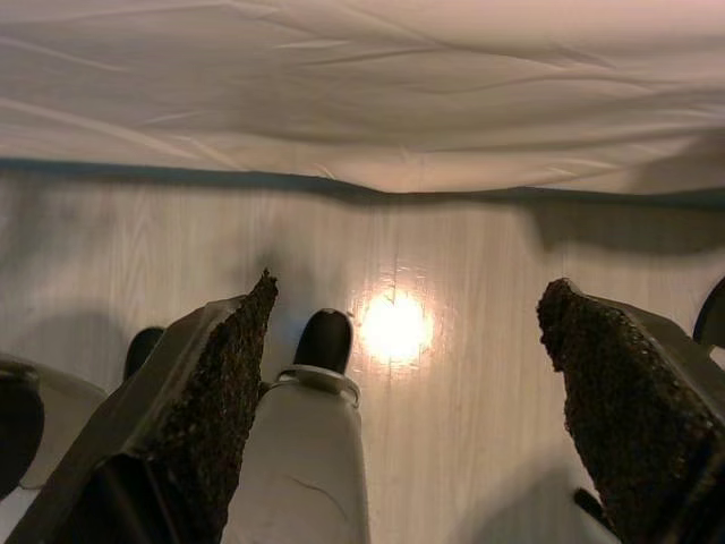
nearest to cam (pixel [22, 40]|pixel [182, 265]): pixel [22, 40]
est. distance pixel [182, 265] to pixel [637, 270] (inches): 26
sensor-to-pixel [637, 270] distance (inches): 27
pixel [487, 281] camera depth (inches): 26
